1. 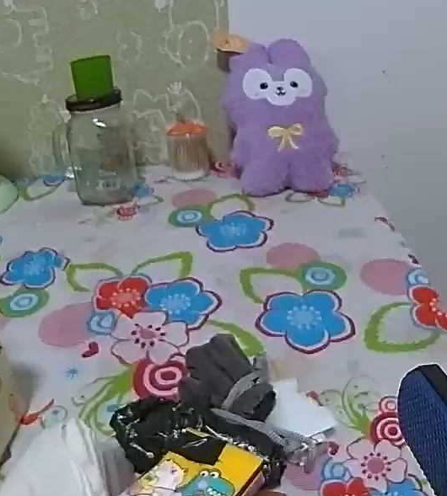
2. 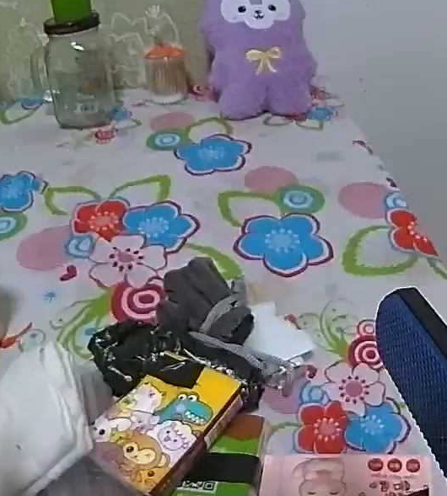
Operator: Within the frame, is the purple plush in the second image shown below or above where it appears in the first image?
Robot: above
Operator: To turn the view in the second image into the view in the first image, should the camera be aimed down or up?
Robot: up
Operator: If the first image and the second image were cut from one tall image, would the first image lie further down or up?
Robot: up
